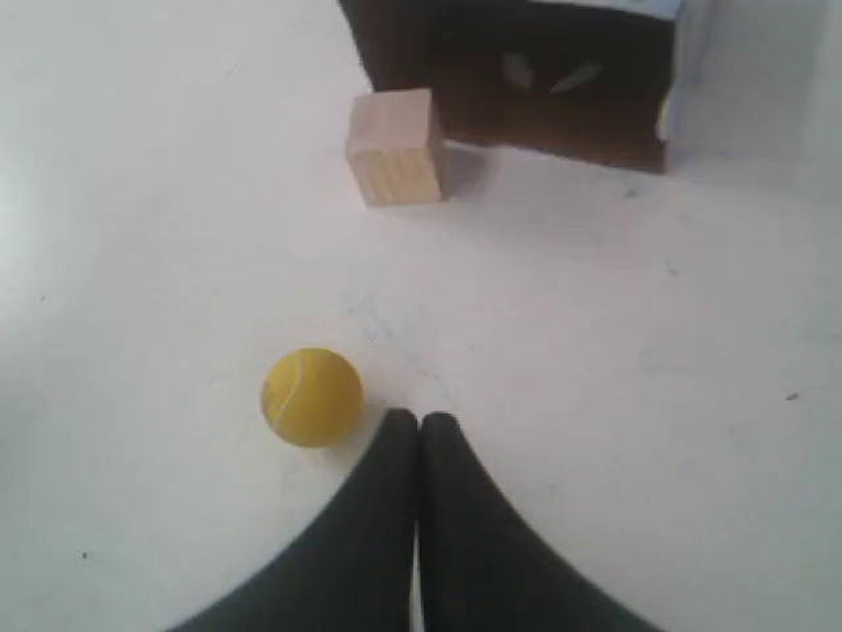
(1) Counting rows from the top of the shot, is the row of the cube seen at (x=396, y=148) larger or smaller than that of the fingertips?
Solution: smaller
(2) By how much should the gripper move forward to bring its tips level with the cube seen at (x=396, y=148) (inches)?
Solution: 13.7
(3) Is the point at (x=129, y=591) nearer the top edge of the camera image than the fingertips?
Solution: no
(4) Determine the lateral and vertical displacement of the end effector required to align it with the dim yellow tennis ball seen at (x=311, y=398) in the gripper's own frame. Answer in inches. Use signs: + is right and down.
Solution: [-2.2, 4.3]
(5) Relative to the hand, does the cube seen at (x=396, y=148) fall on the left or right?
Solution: left
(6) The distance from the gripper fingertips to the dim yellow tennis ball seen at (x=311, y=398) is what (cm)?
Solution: 24.5
